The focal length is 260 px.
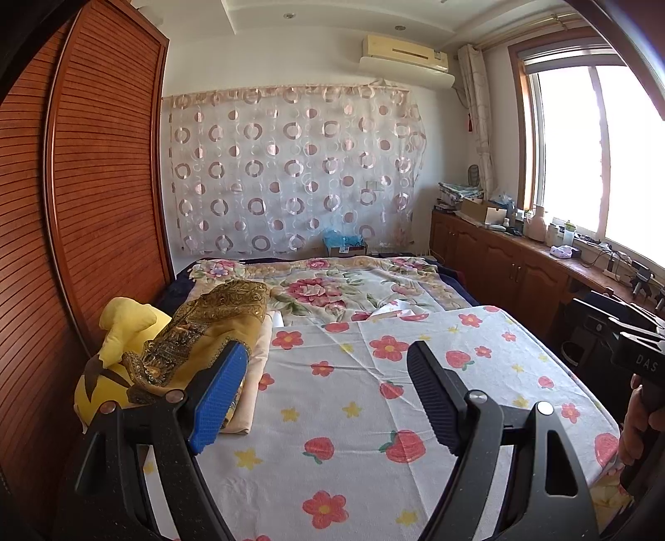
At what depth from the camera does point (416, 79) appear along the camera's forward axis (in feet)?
5.279

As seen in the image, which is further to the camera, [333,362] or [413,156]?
[413,156]

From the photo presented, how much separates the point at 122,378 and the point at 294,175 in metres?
1.867

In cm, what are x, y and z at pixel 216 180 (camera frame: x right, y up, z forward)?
(-88.7, 81.4, 185.3)

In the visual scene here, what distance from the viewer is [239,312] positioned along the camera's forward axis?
39.9 centimetres

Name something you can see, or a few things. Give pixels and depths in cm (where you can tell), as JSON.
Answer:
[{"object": "wooden wardrobe", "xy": [104, 187]}, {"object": "pale peach folded cloth", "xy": [253, 390], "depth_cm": 31.2}, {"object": "yellow plush toy", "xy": [120, 333], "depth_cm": 41.6}, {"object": "floral blanket", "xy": [332, 286], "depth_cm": 119.4}]

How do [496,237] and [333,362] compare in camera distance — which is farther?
[496,237]

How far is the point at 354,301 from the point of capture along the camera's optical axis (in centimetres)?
108.3

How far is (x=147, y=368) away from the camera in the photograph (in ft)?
0.909

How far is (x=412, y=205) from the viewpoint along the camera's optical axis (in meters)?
2.120

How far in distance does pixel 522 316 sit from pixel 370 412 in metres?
1.464

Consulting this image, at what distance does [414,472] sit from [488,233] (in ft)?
5.692

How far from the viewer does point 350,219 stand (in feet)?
6.943

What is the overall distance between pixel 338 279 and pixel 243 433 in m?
1.040

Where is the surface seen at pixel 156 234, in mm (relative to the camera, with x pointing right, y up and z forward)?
(-825, 229, 1046)

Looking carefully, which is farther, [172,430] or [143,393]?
[143,393]

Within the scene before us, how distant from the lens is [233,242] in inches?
81.21

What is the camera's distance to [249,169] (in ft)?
6.090
